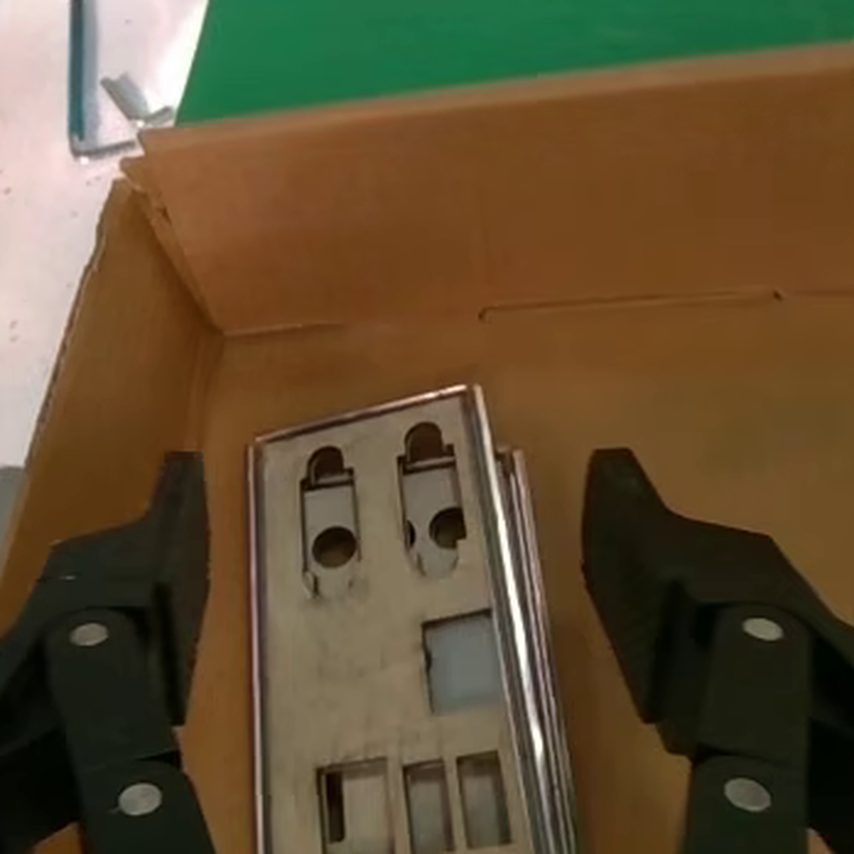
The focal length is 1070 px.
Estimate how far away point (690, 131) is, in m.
0.188
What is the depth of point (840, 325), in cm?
20.9
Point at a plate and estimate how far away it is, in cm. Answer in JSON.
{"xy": [408, 663], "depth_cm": 18.4}
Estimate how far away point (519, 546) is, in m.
0.192
